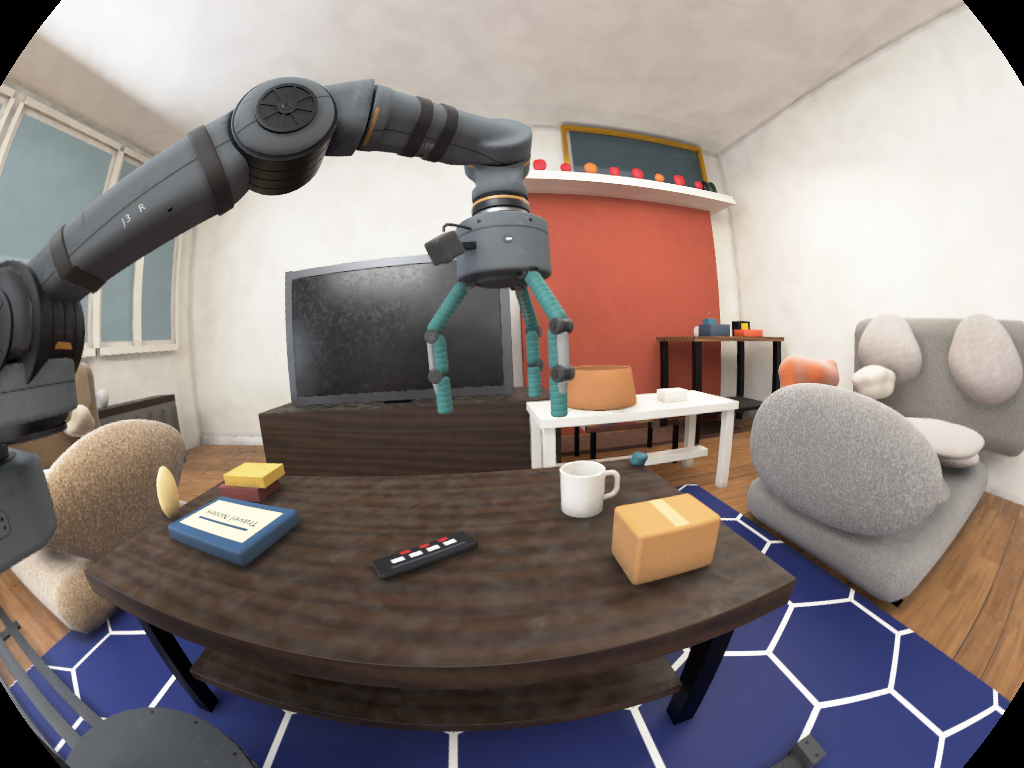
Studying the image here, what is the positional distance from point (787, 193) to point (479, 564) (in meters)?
3.509

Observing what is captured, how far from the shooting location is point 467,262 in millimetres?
330

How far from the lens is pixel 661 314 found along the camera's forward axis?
2921 mm

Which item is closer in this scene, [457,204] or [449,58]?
[449,58]

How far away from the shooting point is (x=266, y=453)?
179.5 centimetres

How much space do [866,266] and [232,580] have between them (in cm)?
335.6

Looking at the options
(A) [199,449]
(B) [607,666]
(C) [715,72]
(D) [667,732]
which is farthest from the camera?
(A) [199,449]

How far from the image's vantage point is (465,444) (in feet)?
6.250

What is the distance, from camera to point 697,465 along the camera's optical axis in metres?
1.990

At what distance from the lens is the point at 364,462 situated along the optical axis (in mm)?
1862

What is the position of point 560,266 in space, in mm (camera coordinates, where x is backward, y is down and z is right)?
(-2793, -960, 396)

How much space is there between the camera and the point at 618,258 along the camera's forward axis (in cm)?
283.0

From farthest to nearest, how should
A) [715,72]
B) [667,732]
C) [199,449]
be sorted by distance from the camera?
[199,449], [715,72], [667,732]

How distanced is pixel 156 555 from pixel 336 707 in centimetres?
45.2

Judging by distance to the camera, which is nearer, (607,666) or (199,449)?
(607,666)

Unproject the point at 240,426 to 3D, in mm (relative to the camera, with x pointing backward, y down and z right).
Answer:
(-2774, 416, -2658)

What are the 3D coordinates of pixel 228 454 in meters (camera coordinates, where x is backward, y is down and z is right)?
(-2.443, 0.630, -2.533)

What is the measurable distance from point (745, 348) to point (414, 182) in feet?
11.620

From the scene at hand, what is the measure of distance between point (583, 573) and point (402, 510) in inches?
16.36

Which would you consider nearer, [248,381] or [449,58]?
[449,58]

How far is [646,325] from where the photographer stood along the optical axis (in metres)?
2.918

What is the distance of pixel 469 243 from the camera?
313mm

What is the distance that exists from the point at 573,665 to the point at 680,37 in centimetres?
299.7
